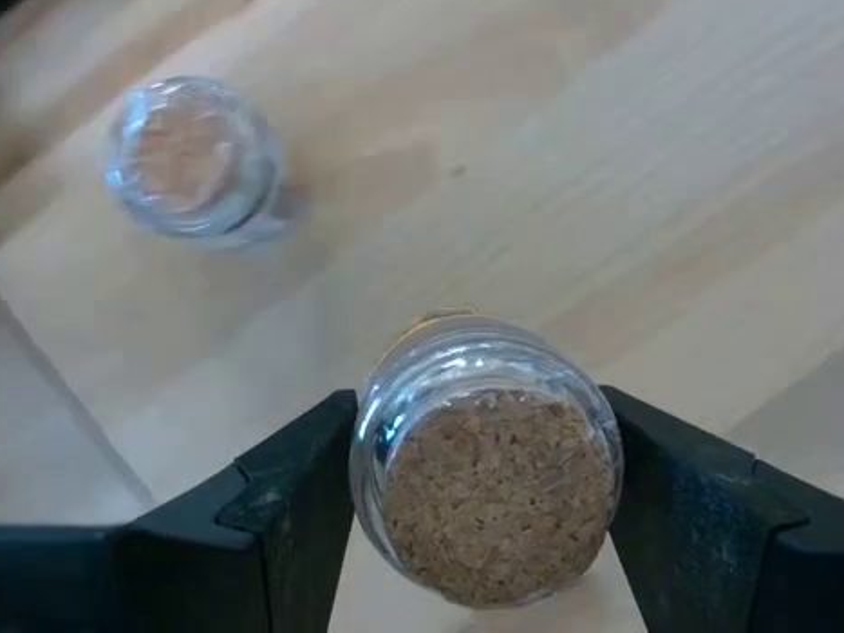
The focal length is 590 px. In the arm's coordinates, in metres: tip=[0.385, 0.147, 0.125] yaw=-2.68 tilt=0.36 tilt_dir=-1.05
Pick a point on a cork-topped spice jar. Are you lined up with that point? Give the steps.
Cork-topped spice jar: pixel (487, 480)
Spot straight below the gripper: (469, 414)
Offset right in the picture: about 0.000 m
Offset up in the picture: about -0.004 m
Picture right, in the arm's axes = (cos(yaw), sin(yaw)) = (cos(-2.68), sin(-2.68)) = (-0.895, -0.445)
Picture up, in the arm's axes = (-sin(yaw), cos(yaw)) = (0.445, -0.895)
Move = offset right * picture right + offset up * picture up = 0.000 * (-0.895, -0.445) + (-0.004) * (0.445, -0.895) = (-0.002, 0.004) m
Goal = tip + move = (0.385, 0.147) + (-0.002, 0.004) = (0.383, 0.151) m
Length of the move = sqrt((-0.002)^2 + 0.004^2) = 0.004 m
Lined up (within 0.02 m)? 0.004 < 0.02, so yes
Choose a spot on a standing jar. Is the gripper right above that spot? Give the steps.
Standing jar: pixel (192, 160)
Spot straight below the gripper: (469, 414)
Offset right in the picture: about -0.064 m
Offset up in the picture: about 0.056 m
Picture right, in the arm's axes = (cos(yaw), sin(yaw)) = (cos(-2.68), sin(-2.68)) = (-0.895, -0.445)
Picture up, in the arm's axes = (-sin(yaw), cos(yaw)) = (0.445, -0.895)
Move = offset right * picture right + offset up * picture up = -0.064 * (-0.895, -0.445) + 0.056 * (0.445, -0.895) = (0.082, -0.022) m
Goal = tip + move = (0.385, 0.147) + (0.082, -0.022) = (0.467, 0.125) m
Length of the move = sqrt(0.082^2 + (-0.022)^2) = 0.085 m
Lined up (within 0.02 m)? 0.085 >= 0.02, so no
